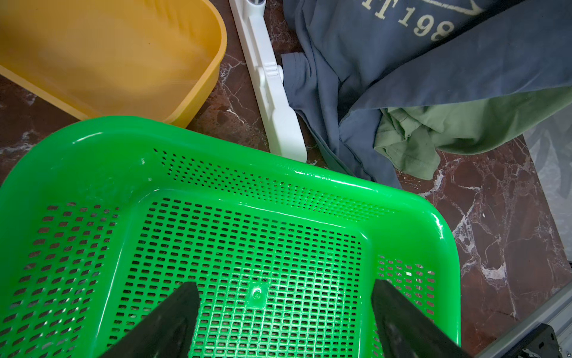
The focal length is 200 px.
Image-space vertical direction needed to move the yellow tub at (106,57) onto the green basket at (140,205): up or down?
Down
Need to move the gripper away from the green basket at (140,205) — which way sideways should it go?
Right
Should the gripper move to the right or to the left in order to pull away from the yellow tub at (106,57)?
Right
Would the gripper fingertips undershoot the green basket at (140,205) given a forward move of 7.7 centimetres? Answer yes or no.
Yes
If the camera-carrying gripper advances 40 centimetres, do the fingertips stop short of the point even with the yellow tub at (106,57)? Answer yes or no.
No
